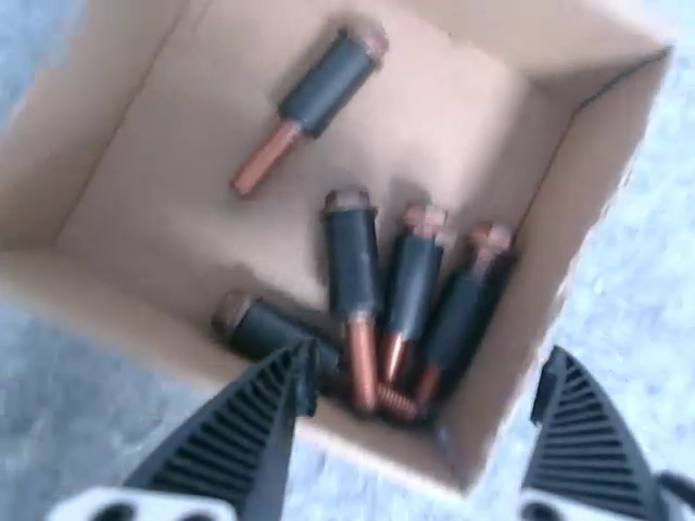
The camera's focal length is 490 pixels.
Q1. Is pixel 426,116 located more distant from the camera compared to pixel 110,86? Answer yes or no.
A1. yes

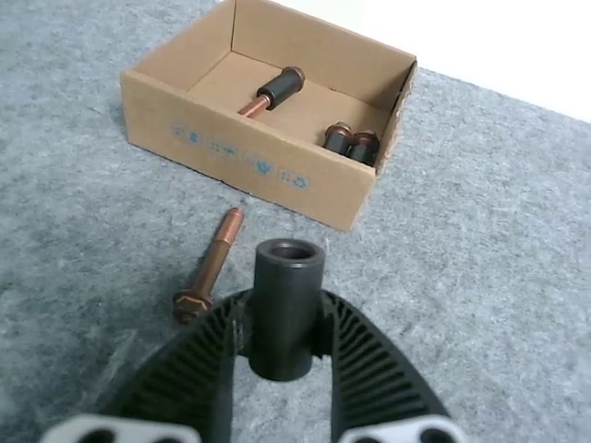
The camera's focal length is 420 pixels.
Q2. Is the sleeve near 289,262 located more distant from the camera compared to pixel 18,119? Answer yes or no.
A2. no

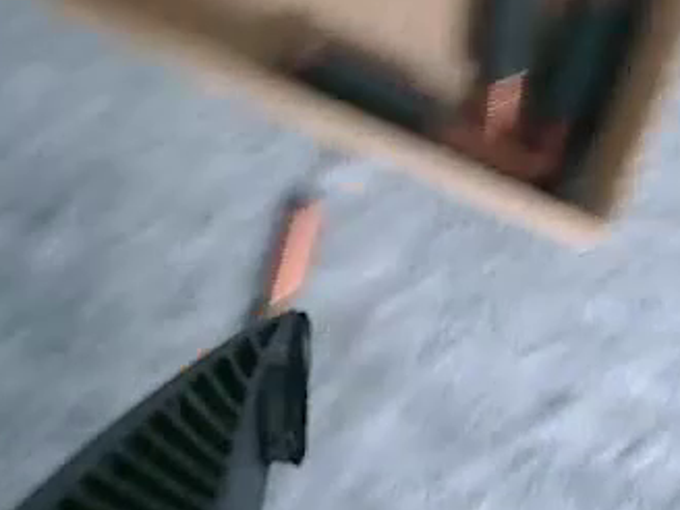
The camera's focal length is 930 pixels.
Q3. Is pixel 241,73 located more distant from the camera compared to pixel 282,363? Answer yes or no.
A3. yes

